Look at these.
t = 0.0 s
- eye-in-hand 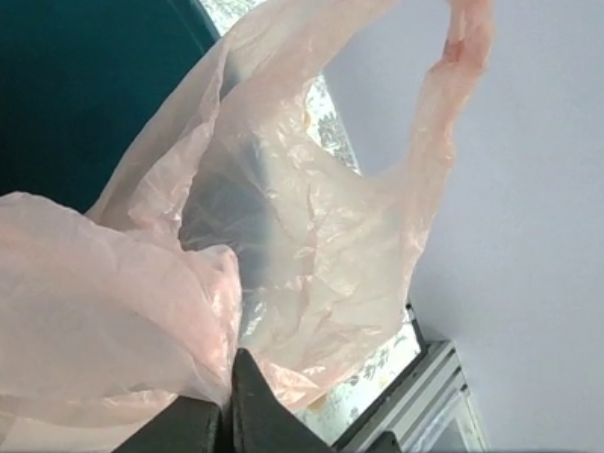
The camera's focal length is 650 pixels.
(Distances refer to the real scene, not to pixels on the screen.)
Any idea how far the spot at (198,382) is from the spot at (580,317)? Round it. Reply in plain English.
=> The Euclidean distance from the spot at (198,382) to the spot at (580,317) measures 85 centimetres.
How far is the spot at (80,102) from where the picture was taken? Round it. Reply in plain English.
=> The camera's distance to the spot at (80,102) comes out to 36 centimetres.
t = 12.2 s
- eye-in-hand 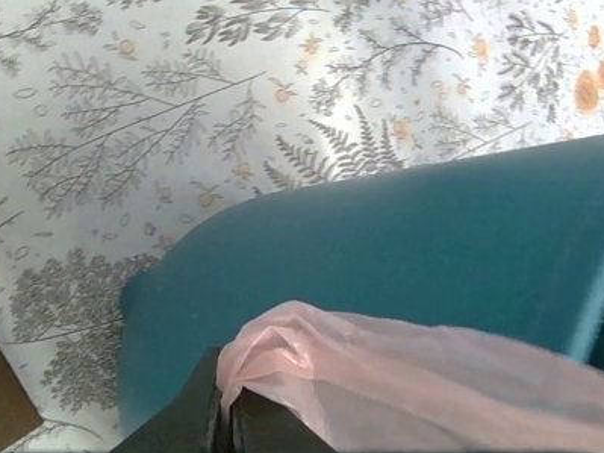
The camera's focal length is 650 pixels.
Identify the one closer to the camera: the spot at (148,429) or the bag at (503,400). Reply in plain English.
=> Of the bag at (503,400) and the spot at (148,429), the one nearer the lens is the spot at (148,429).
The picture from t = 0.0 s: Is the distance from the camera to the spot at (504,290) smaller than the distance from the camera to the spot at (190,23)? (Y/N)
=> N.
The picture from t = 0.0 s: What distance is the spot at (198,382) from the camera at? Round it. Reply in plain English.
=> Relative to the camera, the spot at (198,382) sits at a depth of 12 centimetres.
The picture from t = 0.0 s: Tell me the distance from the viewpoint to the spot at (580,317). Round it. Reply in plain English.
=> The range from the camera to the spot at (580,317) is 87 centimetres.
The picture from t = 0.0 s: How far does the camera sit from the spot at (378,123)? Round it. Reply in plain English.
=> The estimated depth of the spot at (378,123) from the camera is 92 centimetres.
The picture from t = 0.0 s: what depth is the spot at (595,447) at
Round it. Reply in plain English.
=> The spot at (595,447) has a depth from the camera of 93 centimetres.
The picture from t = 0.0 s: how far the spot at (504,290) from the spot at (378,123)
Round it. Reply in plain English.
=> The direct distance between the spot at (504,290) and the spot at (378,123) works out to 29 centimetres.
